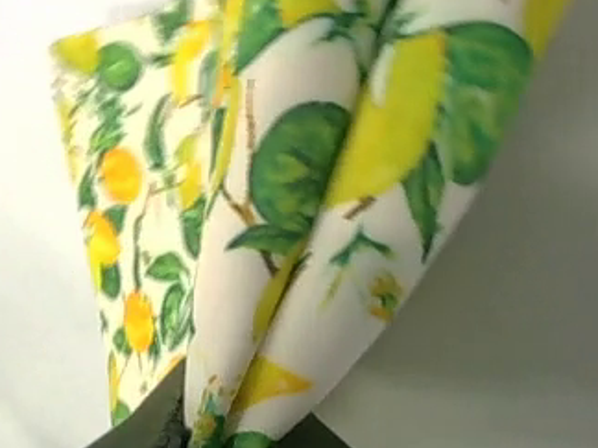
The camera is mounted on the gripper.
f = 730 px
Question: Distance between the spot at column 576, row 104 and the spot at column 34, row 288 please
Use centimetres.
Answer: Roughly 29.9 cm

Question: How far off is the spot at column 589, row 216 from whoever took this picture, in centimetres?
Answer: Roughly 16.4 cm

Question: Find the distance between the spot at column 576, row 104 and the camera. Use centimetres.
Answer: Roughly 16.5 cm

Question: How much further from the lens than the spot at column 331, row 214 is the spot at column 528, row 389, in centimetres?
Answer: Roughly 8.1 cm

